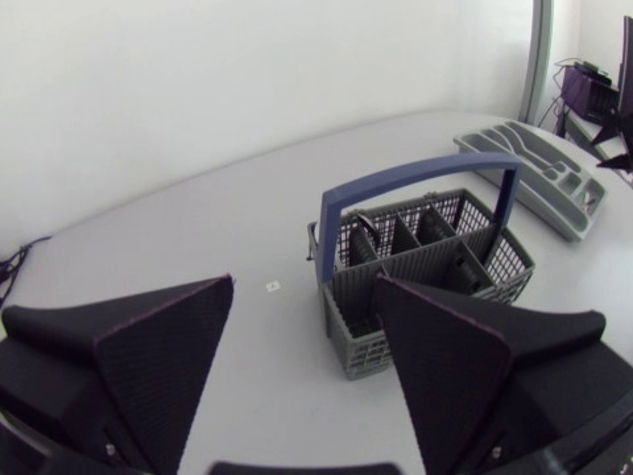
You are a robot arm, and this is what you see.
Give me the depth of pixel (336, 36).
598 millimeters
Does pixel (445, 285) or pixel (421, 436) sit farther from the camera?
pixel (445, 285)
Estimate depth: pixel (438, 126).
763 millimeters
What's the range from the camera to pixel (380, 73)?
715 millimeters
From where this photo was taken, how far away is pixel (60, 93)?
382 millimeters
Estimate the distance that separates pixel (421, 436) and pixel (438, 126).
847 millimeters
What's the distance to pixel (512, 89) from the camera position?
1021 millimeters
